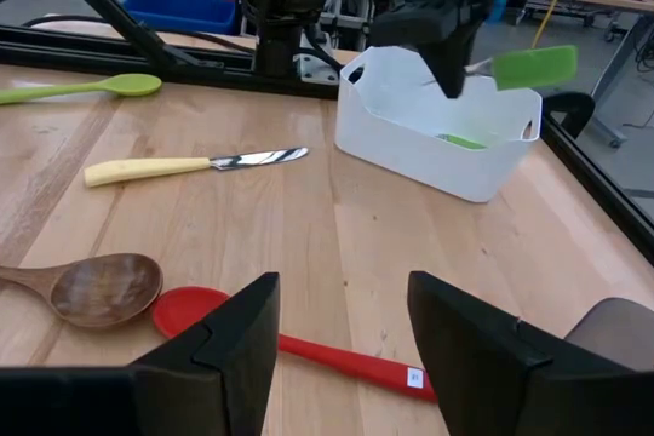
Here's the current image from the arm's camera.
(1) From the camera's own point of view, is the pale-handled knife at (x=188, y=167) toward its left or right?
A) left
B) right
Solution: A) left
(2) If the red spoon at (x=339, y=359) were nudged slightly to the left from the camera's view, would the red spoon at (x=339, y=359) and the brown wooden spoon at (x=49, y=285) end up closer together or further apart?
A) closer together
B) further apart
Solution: A) closer together
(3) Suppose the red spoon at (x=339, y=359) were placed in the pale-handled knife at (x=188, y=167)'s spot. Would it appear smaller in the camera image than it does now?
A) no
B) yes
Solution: B) yes
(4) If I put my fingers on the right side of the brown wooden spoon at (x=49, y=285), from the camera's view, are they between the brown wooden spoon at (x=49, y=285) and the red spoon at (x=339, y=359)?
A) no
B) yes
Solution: B) yes
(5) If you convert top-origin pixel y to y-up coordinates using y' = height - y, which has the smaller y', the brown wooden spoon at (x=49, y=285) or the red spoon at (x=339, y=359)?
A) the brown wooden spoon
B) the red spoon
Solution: B) the red spoon
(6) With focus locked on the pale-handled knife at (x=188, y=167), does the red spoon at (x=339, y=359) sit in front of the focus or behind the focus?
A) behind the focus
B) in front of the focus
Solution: B) in front of the focus
